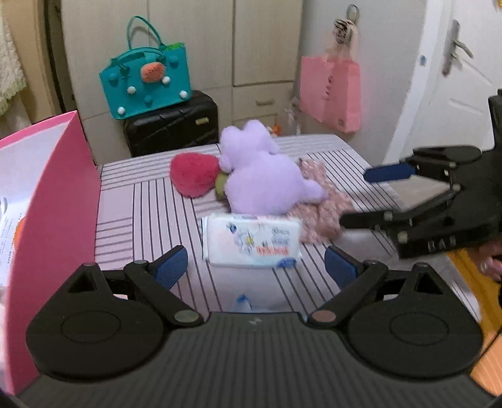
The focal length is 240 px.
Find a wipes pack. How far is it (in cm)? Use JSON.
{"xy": [234, 240], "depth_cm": 19.4}
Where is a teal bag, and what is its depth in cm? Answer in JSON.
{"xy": [147, 78], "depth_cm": 62.0}
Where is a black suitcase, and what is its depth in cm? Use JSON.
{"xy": [189, 123], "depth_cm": 79.0}
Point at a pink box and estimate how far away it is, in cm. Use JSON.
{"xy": [55, 166], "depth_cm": 14.0}
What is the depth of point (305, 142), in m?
0.379
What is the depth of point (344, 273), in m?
0.106
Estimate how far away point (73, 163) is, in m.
0.183
